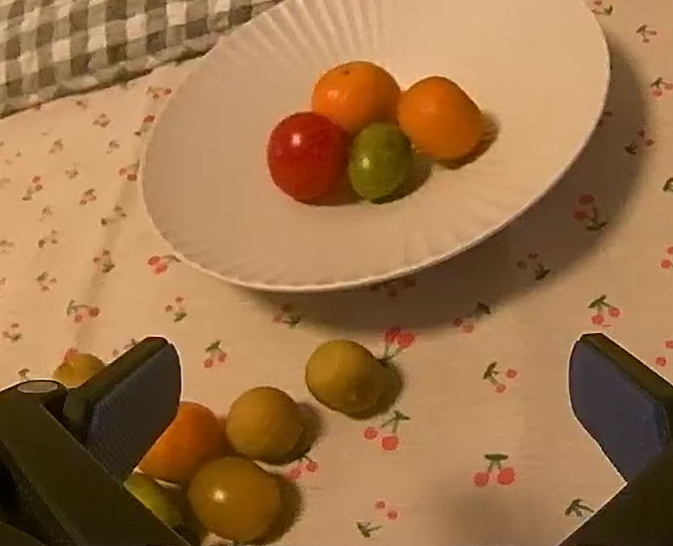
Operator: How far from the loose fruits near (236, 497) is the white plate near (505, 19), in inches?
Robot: 9.7 inches.
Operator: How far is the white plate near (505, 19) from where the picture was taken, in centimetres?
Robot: 33.4 centimetres.
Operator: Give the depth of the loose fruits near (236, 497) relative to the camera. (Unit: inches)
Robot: 9.4 inches.
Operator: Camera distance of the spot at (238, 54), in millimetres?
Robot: 382 millimetres.
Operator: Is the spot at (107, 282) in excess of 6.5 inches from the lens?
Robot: Yes.
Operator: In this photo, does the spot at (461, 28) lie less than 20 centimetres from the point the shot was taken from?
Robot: No.
